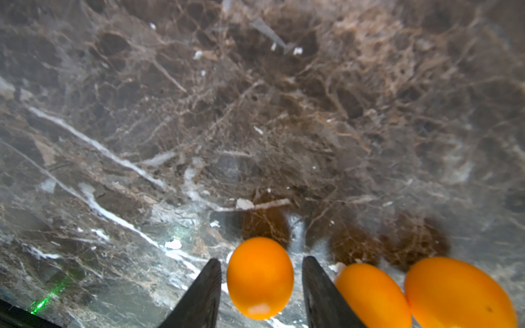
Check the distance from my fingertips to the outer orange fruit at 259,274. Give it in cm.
~1.6 cm

